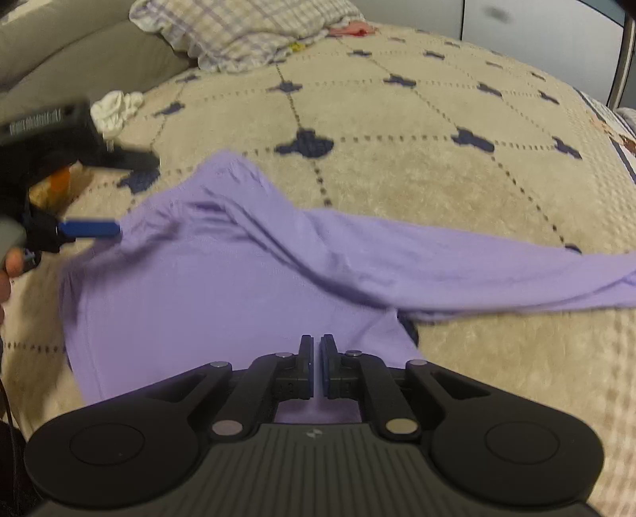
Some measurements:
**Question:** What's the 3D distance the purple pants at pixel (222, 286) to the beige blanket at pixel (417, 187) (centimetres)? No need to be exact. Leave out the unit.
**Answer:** 19

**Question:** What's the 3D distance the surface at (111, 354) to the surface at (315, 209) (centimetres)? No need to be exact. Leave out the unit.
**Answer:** 19

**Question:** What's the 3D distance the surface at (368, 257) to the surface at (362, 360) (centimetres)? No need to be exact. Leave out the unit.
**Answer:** 11

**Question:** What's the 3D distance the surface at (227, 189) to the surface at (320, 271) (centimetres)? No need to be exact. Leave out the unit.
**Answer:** 12

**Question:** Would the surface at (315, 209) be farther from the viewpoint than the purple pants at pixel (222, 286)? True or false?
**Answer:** true

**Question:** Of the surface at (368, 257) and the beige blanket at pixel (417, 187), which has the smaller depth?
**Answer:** surface at (368, 257)

